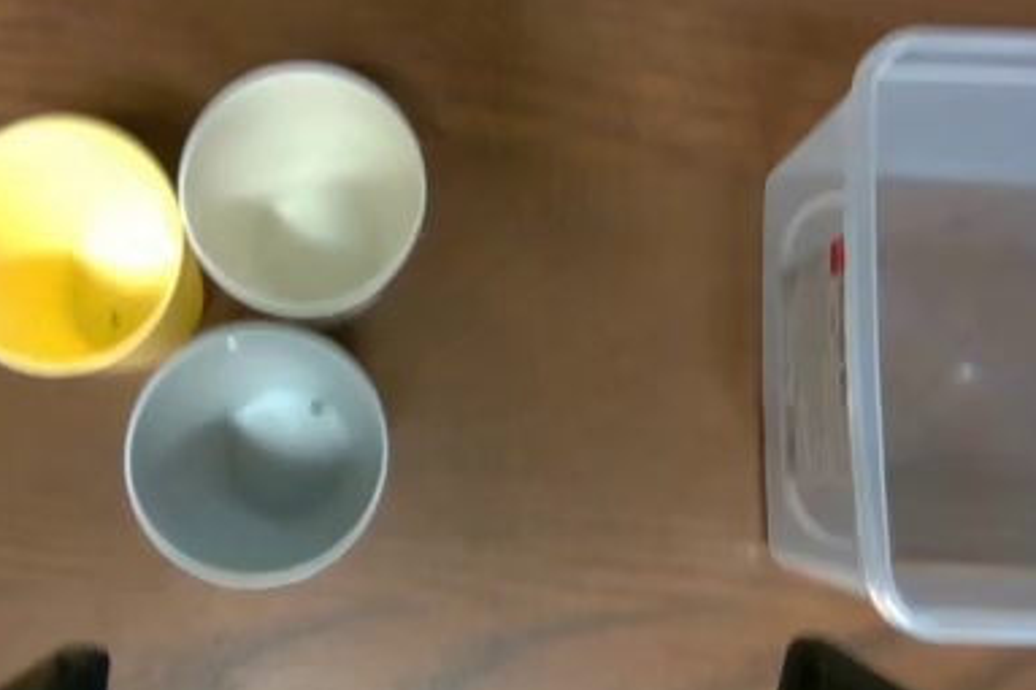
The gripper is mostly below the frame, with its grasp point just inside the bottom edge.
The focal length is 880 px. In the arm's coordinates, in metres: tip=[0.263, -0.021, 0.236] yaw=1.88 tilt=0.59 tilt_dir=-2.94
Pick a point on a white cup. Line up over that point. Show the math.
White cup: at (301, 169)
Where the gripper would land: (378, 545)
Error right in the image ≈ -0.031 m
Error up in the image ≈ 0.138 m
Image right, in the arm's axes = (cos(yaw), sin(yaw)) = (cos(1.88), sin(1.88)) = (-0.304, 0.953)
Image up, in the arm's axes = (-sin(yaw), cos(yaw)) = (-0.953, -0.304)
Move = error right * image right + error up * image up = -0.031 * (-0.304, 0.953) + 0.138 * (-0.953, -0.304) = (-0.122, -0.071) m
Target = tip + move = (0.263, -0.021) + (-0.122, -0.071) = (0.141, -0.092) m
Length of the move = sqrt((-0.122)^2 + (-0.071)^2) = 0.141 m
Lined up to begin with (within 0.02 m)? 0.141 >= 0.02, so no
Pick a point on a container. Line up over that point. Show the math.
Container: at (1023, 228)
Where the gripper would land: (378, 545)
Error right in the image ≈ 0.269 m
Error up in the image ≈ 0.132 m
Image right, in the arm's axes = (cos(yaw), sin(yaw)) = (cos(1.88), sin(1.88)) = (-0.304, 0.953)
Image up, in the arm's axes = (-sin(yaw), cos(yaw)) = (-0.953, -0.304)
Move = error right * image right + error up * image up = 0.269 * (-0.304, 0.953) + 0.132 * (-0.953, -0.304) = (-0.208, 0.216) m
Target = tip + move = (0.263, -0.021) + (-0.208, 0.216) = (0.055, 0.195) m
Length of the move = sqrt((-0.208)^2 + 0.216^2) = 0.300 m
Lined up to begin with (within 0.02 m)? 0.300 >= 0.02, so no
